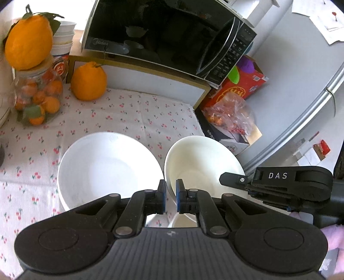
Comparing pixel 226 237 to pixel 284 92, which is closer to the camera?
pixel 226 237

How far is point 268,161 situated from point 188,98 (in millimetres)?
586

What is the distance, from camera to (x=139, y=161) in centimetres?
28.5

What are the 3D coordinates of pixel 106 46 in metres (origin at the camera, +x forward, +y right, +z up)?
(0.302, -0.153, 0.236)

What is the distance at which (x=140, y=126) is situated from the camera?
390 millimetres

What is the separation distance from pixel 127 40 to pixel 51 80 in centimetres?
19.8

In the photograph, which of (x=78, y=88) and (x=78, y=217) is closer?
(x=78, y=217)

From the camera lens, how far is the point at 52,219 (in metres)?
0.06

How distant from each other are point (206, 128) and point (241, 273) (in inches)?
28.91

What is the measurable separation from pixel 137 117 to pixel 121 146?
14.5 centimetres

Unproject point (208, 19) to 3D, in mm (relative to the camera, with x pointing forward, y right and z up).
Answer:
(313, 99, 333)

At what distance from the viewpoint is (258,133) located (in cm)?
76.9

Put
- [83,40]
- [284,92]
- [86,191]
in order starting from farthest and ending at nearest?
[284,92] > [83,40] > [86,191]

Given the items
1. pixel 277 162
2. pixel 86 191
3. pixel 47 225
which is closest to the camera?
pixel 47 225

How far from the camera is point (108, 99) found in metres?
0.39

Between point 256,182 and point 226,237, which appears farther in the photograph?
point 256,182

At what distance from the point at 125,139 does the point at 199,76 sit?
0.32 m

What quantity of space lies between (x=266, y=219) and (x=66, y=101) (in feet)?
1.36

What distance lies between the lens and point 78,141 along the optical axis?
23.2 cm

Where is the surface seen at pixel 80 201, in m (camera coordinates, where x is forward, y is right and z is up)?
(0.200, -0.135, -0.082)

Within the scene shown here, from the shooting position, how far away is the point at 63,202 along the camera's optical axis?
0.565 feet

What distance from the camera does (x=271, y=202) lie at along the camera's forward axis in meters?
0.18

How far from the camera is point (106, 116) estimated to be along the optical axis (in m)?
0.36
